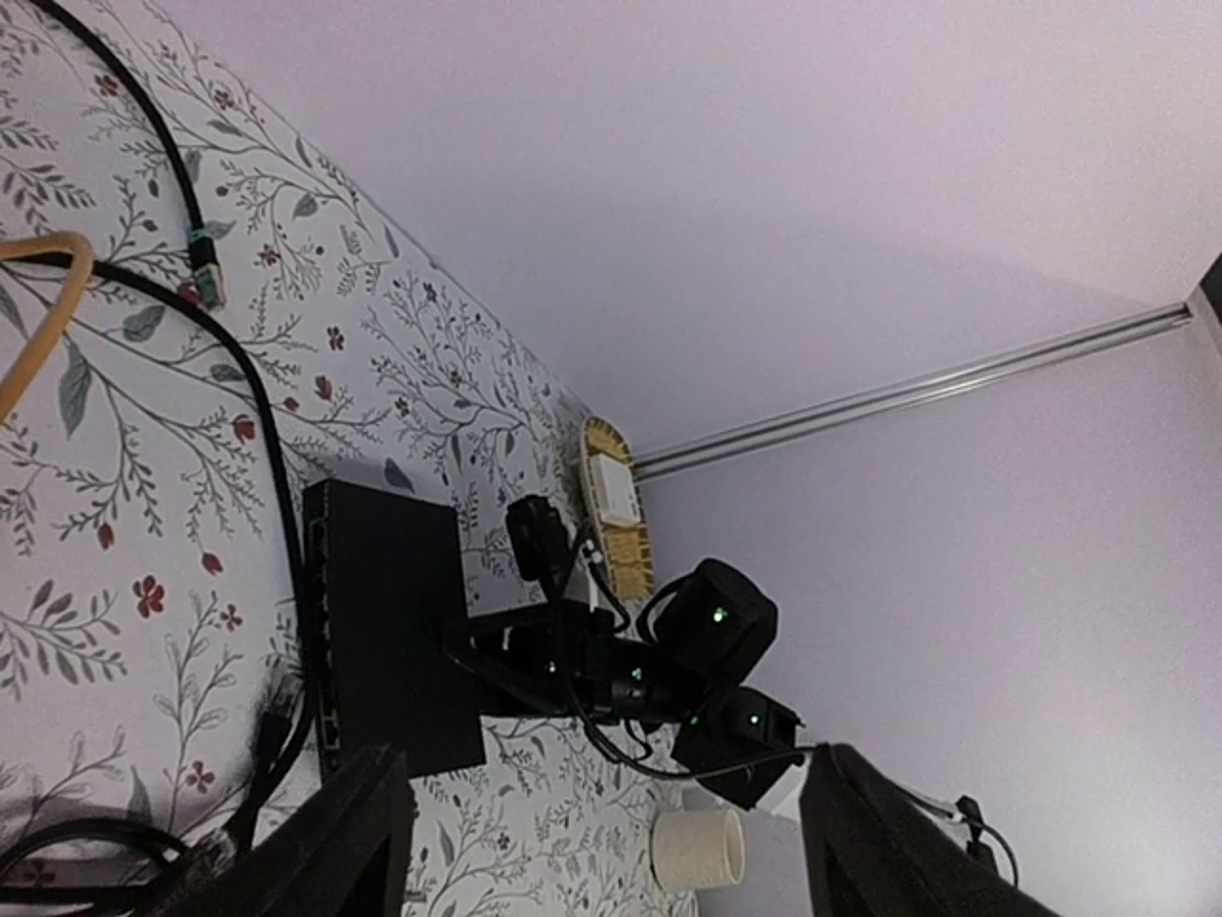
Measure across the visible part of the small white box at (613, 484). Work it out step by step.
Real size ≈ 8.0 cm
Edge pixels: (609, 457), (621, 526)
Apparent size = √((621 − 609)² + (526 − 457)²) = 70 px
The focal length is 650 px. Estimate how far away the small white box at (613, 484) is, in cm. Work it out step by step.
Depth = focal length × real size / apparent size = 650 × 8.0 / 70 = 74.3 cm
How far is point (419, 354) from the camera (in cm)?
48.0
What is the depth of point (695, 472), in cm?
98.4
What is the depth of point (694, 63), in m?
0.386
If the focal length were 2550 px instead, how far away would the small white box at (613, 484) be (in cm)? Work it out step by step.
Depth = focal length × real size / apparent size = 2550 × 8.0 / 70 = 291.4 cm
